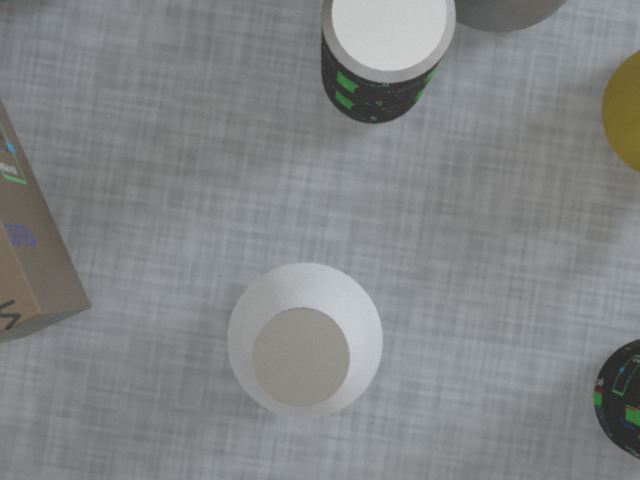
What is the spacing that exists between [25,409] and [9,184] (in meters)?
0.126

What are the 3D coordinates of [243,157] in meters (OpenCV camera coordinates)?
(-0.039, -0.042, 0.587)

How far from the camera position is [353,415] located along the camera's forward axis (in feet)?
1.915

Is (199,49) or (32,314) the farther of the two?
(199,49)

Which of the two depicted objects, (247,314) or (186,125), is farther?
(186,125)

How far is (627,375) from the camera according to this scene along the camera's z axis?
53.0 cm

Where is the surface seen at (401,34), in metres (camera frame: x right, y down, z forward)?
(0.032, -0.080, 0.454)

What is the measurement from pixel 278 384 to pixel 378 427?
23.9 centimetres

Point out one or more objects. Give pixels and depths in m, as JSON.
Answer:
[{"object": "bottle", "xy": [304, 340], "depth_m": 0.354}]

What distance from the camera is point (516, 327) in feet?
1.919

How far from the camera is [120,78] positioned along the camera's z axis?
1.931ft

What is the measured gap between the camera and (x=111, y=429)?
58.3 centimetres

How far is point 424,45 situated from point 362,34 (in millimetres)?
25

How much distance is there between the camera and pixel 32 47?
58.9cm

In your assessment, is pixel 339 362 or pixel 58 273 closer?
pixel 339 362

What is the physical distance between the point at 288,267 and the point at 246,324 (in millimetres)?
31

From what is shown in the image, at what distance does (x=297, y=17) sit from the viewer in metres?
0.589

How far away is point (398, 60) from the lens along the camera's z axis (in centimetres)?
45.4
